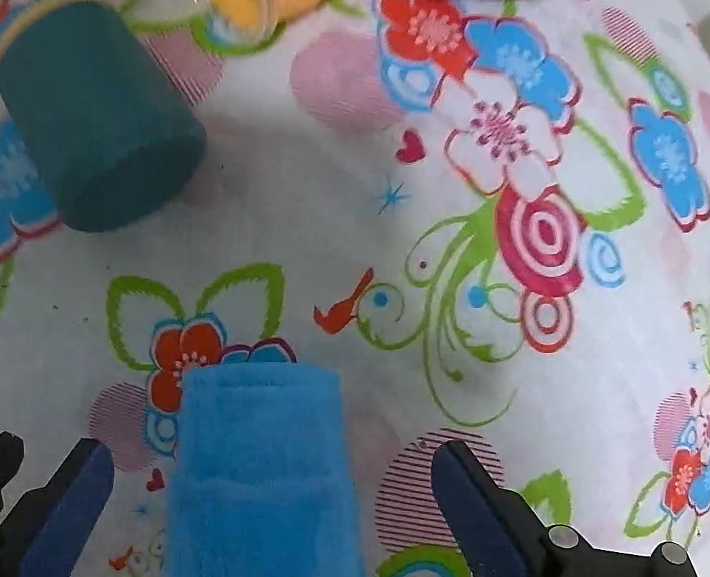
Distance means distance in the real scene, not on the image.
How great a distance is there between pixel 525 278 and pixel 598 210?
2.52 inches

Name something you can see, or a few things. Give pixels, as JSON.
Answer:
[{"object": "blue cup", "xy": [265, 483]}]

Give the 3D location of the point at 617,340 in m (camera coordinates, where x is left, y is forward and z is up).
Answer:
(-0.134, 0.192, -0.023)

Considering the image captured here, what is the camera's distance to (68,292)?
6.50 inches

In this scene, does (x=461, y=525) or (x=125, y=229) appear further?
(x=125, y=229)

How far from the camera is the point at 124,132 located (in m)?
0.13

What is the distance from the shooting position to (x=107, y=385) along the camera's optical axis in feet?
0.53

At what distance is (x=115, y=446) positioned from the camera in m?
0.16

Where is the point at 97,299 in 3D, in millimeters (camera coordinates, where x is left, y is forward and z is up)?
(110, 166, -3)

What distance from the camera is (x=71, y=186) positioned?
12.8cm

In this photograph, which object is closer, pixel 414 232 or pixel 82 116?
pixel 82 116

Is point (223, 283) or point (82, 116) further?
point (223, 283)

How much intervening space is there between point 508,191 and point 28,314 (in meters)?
0.23

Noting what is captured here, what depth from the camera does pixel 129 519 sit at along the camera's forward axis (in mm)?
152

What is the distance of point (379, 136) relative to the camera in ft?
0.64

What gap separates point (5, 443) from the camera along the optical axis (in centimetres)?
10.1

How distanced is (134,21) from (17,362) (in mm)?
196

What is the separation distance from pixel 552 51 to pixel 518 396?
199 millimetres
